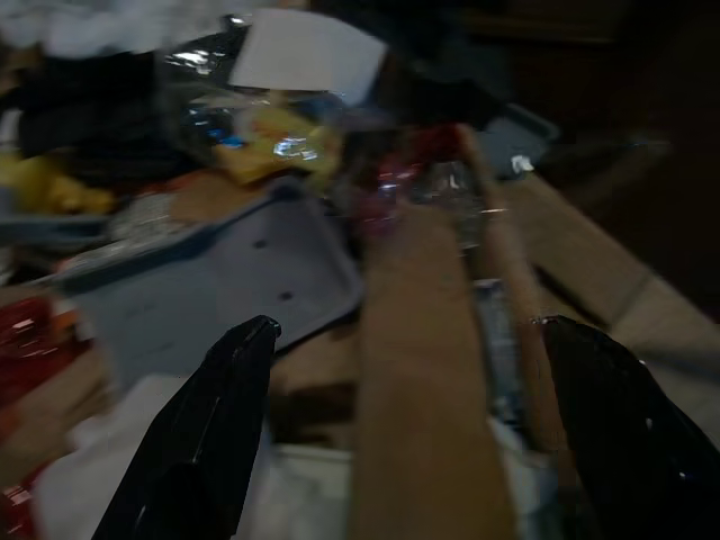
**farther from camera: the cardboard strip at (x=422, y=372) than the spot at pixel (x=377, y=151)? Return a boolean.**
False

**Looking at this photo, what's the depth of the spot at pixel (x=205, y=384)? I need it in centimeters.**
7.9

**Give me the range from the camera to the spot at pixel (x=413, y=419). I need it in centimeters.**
11.5

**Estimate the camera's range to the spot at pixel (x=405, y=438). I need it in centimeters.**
11.2

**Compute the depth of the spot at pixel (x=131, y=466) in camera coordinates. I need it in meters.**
0.066

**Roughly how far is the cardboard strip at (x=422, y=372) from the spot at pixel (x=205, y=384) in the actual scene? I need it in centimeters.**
6.4

